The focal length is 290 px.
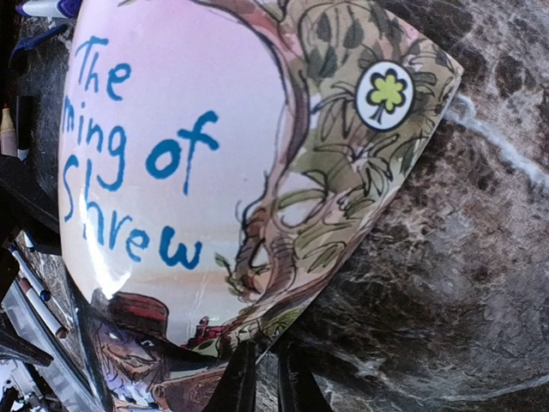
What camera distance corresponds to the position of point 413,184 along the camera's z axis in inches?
2.52

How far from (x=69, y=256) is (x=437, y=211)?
96mm

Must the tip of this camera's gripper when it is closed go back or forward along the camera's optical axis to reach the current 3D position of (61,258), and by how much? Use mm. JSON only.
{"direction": "forward", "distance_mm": 87}

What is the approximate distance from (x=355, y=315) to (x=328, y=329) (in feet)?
0.036

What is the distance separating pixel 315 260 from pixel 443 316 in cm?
4.1

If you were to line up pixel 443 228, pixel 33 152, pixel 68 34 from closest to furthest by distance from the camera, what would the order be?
pixel 443 228 < pixel 68 34 < pixel 33 152

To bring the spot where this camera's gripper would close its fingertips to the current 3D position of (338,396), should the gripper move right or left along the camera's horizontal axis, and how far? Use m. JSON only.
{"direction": "right", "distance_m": 0.026}

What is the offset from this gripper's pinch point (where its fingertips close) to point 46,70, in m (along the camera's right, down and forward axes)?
(-0.143, -0.140, 0.046)

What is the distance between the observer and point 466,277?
2.43 inches

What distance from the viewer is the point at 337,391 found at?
0.090m

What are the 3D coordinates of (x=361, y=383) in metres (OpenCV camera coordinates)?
(0.032, 0.060, 0.084)

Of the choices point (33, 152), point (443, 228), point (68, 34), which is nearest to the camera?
point (443, 228)

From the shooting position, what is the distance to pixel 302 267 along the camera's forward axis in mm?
69

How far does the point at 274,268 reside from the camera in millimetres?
67

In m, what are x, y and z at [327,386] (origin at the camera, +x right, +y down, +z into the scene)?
(0.022, 0.065, 0.091)

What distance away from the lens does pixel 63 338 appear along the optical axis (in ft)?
0.784

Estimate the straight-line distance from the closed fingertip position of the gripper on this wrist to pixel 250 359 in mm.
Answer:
20

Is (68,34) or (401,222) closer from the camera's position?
(401,222)

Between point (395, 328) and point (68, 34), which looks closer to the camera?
point (395, 328)

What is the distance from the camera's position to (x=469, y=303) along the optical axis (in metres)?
0.062

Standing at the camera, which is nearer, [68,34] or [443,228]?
[443,228]

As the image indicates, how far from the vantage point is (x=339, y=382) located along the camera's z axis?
0.289ft

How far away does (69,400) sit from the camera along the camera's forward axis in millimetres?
417

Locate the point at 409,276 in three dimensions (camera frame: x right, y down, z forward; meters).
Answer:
(0.037, 0.018, 0.069)

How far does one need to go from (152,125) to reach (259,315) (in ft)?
0.177

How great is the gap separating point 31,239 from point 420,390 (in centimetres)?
21.3
